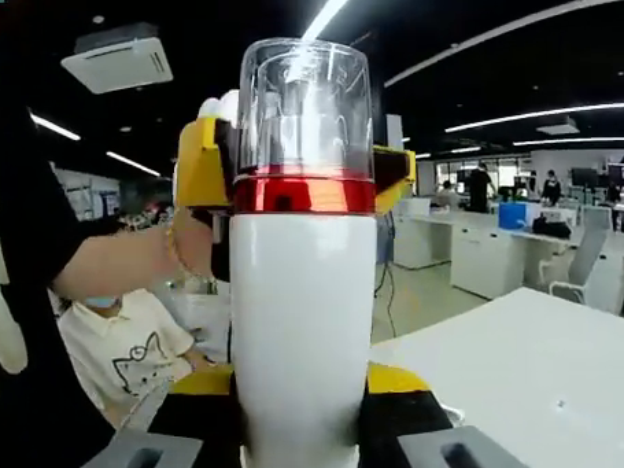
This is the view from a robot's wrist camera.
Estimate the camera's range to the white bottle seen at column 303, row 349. 6.8 cm.
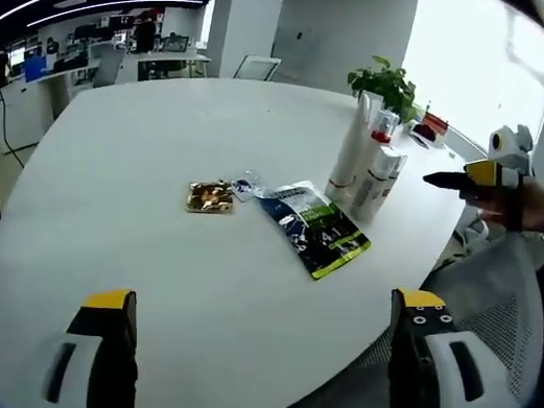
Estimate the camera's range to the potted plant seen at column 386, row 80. 81.0 cm.
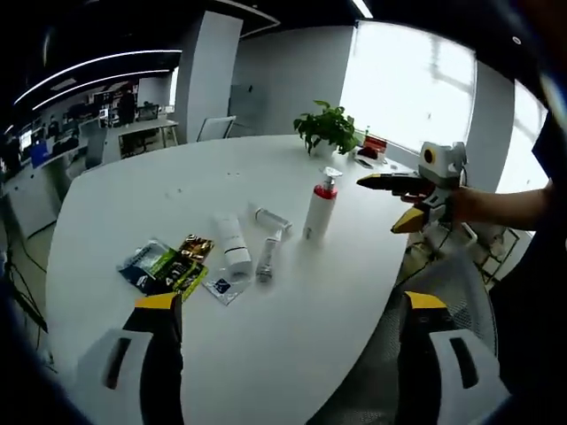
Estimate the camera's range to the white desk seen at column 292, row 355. 20.1 cm.
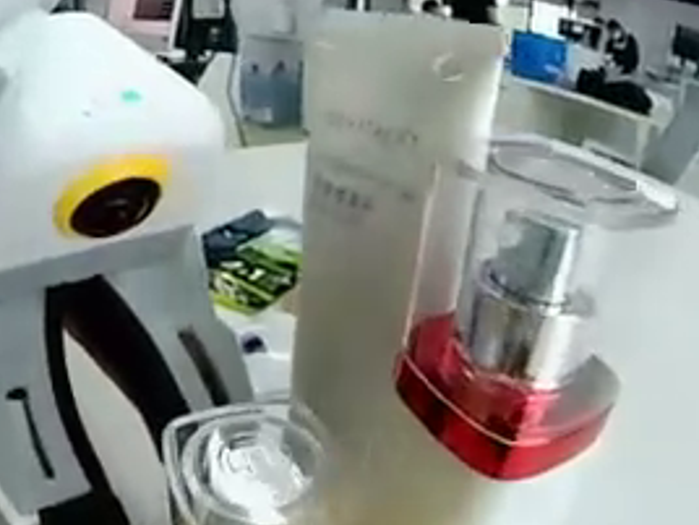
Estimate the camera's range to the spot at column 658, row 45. 447.7 cm.
